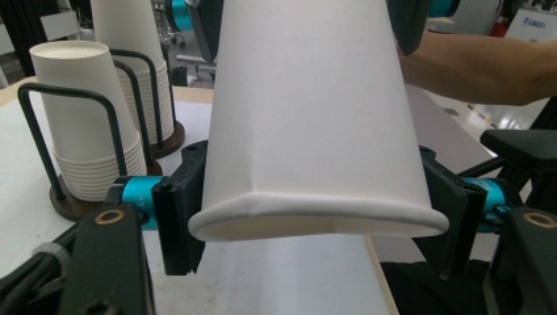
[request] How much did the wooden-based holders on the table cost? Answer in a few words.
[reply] Can't tell from the photo.
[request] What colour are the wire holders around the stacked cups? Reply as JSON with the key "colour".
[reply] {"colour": "black"}
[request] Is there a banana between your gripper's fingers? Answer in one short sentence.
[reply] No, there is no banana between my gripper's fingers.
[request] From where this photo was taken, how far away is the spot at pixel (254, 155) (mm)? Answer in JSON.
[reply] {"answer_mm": 67}
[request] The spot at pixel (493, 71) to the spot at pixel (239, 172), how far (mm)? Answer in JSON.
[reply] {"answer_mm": 364}
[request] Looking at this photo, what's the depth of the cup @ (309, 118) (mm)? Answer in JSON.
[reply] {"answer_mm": 70}
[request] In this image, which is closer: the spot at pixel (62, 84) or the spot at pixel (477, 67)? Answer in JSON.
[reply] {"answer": "spot at pixel (62, 84)"}
